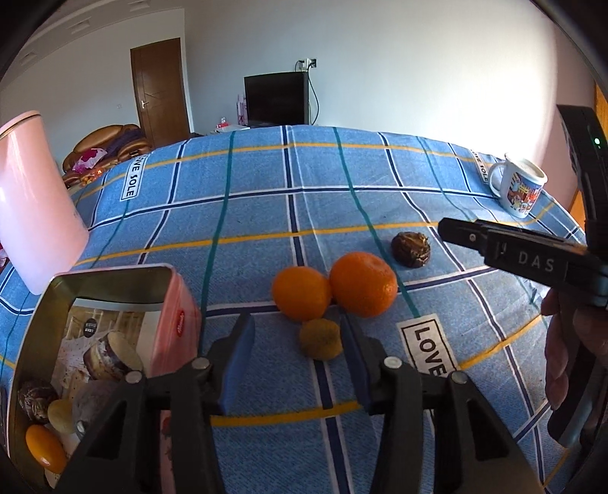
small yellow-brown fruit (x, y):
(320, 338)
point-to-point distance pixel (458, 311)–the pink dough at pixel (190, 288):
pink dough not visible
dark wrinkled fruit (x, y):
(411, 249)
